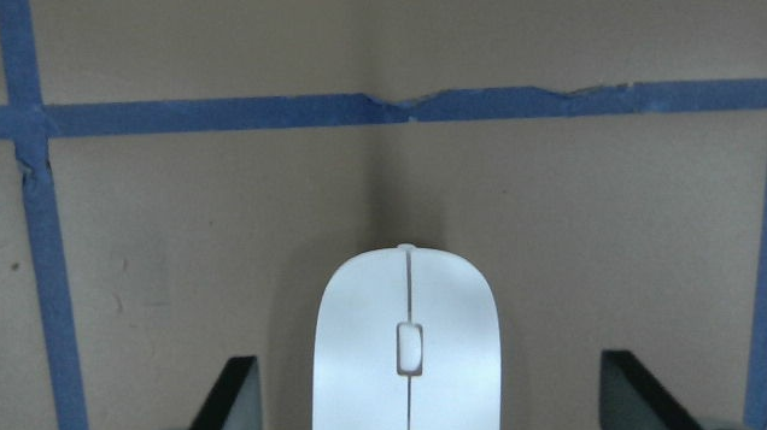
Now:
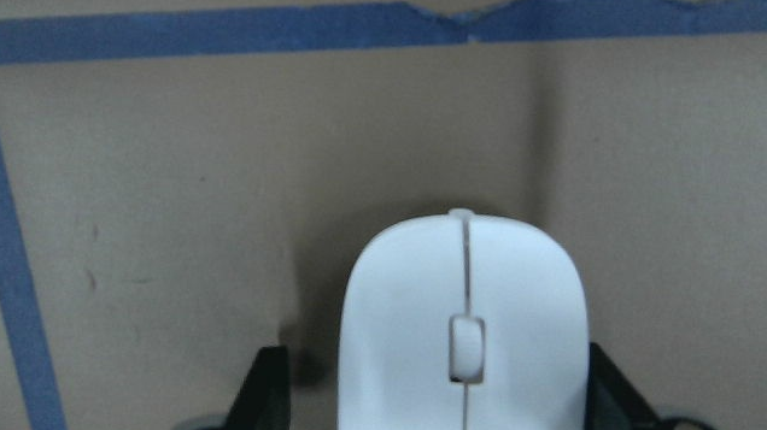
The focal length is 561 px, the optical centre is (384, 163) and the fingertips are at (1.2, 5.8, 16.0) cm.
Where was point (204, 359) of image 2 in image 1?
[205, 368]
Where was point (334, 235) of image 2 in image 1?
[311, 266]
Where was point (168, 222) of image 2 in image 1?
[182, 257]
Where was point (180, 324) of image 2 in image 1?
[187, 339]
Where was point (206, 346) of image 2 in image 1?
[208, 357]
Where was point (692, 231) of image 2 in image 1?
[579, 260]
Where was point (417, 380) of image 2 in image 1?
[373, 375]
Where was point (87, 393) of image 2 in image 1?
[108, 399]
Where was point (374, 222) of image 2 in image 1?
[341, 255]
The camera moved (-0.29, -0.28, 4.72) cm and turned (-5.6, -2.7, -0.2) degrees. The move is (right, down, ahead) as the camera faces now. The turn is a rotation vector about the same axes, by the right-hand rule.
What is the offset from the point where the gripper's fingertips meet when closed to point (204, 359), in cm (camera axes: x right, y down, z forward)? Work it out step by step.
In image 1: (205, 368)
Lens distortion: small
Corrected for the turn = (205, 368) rotated by (5.6, 2.7, 0.2) degrees = (238, 305)
Shift in y = 305 - 359 = -54 px
Pixels from centre = 305 - 163 = 142 px
Depth = (focal length × move down - pixels from centre × move ahead) / shift = (561 × (-0.28) - 142 × 4.72) / (-54) = (-157.08 - 670.24) / (-54) = -827.32 / (-54) = 15.3 cm
Right of the camera = (x - centre x) × depth / focal length = (204 - 384) × 15.3 / 561 = -4.9 cm
Down from the camera = (y - centre y) × depth / focal length = (359 - 163) × 15.3 / 561 = 5.3 cm
From the fingertips = (right, down, depth) - fingertips = (-4.9, 5.3, 15.3) - (1.2, 5.8, 16.0) = (-6.1, -0.5, -0.7) cm
If I closed now, would that point be between the fingertips? no
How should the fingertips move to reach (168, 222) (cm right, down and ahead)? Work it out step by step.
In image 1: (182, 257)
Lens distortion: small
Corrected for the turn = (182, 257) rotated by (5.6, 2.7, 0.2) degrees = (213, 200)
Shift in x = 213 - 168 = 45 px
Pixels from centre = 213 - 384 = -171 px
Depth = (focal length × move right - pixels from centre × move ahead) / shift = (561 × (-0.29) - (-171) × 4.72) / 45 = (-162.69 - (-807.12)) / 45 = 644.43 / 45 = 14.3 cm
Right of the camera = (x - centre x) × depth / focal length = (168 - 384) × 14.3 / 561 = -5.5 cm
Down from the camera = (y - centre y) × depth / focal length = (222 - 163) × 14.3 / 561 = 1.5 cm
From the fingertips = (right, down, depth) - fingertips = (-5.5, 1.5, 14.3) - (1.2, 5.8, 16.0) = (-6.7, -4.3, -1.7) cm
If I closed now, would that point be between the fingertips? no
